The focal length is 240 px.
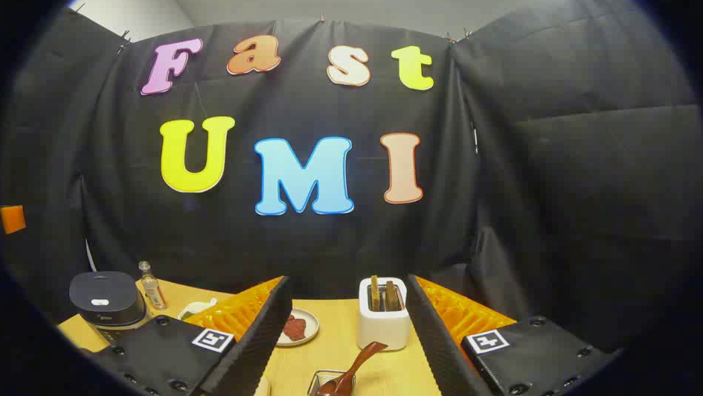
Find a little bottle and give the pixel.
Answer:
(152, 285)

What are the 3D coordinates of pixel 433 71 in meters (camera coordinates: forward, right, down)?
(0.972, 0.408, -0.700)

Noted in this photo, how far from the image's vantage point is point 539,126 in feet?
1.973

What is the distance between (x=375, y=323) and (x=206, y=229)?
2.233ft

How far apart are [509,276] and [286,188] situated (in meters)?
0.915

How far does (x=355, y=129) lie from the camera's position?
0.876 m

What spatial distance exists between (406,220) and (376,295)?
0.480m

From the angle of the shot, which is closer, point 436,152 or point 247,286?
point 247,286

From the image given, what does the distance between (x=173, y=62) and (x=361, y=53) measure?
885 mm

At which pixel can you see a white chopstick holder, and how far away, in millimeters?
[383, 315], 460 millimeters

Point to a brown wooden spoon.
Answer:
(353, 367)

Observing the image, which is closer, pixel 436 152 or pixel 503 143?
pixel 503 143

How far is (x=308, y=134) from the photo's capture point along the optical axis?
0.833m

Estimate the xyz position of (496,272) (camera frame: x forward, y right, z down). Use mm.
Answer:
(767, 562, 343)

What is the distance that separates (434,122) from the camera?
954mm

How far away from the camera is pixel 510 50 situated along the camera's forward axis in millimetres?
653

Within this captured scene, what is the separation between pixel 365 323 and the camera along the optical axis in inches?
18.23

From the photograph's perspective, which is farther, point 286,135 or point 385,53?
point 385,53

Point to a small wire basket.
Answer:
[331,392]

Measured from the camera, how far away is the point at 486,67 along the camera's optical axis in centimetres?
80.6

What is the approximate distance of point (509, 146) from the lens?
2.472ft
